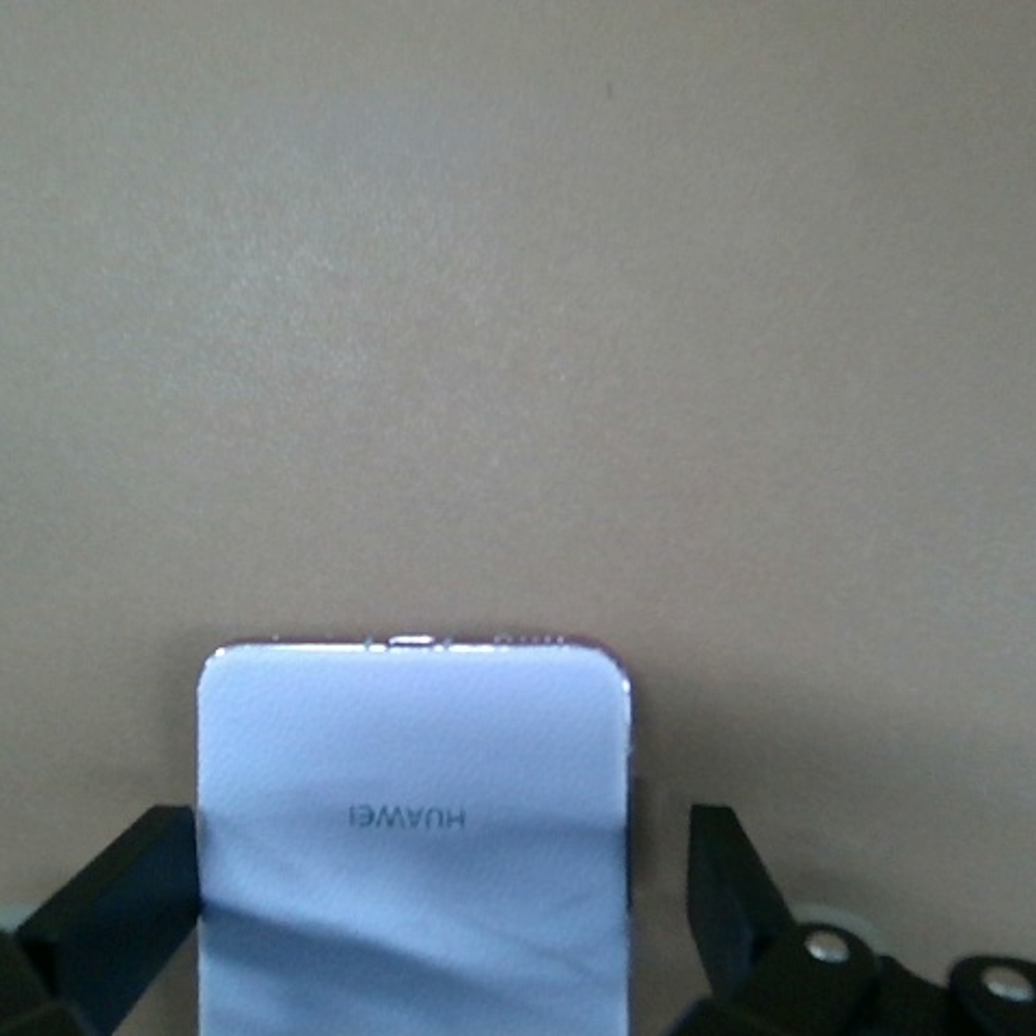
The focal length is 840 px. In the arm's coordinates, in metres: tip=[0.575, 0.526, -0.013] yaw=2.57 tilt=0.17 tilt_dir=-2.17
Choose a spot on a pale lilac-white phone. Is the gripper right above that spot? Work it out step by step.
Pale lilac-white phone: pixel (415, 832)
Where the gripper would land: (451, 825)
Error right in the image ~ -0.005 m
Error up in the image ~ 0.005 m
Image right, in the arm's axes = (cos(yaw), sin(yaw)) = (cos(2.57), sin(2.57)) = (-0.841, 0.541)
Image up, in the arm's axes = (-sin(yaw), cos(yaw)) = (-0.541, -0.841)
Move = error right * image right + error up * image up = -0.005 * (-0.841, 0.541) + 0.005 * (-0.541, -0.841) = (0.001, -0.007) m
New position = tip + move = (0.575, 0.526) + (0.001, -0.007) = (0.576, 0.519) m
Length of the move = sqrt(0.001**2 + (-0.007)**2) = 0.007 m
Lined up (within 0.02 m)? 0.007 < 0.02, so yes
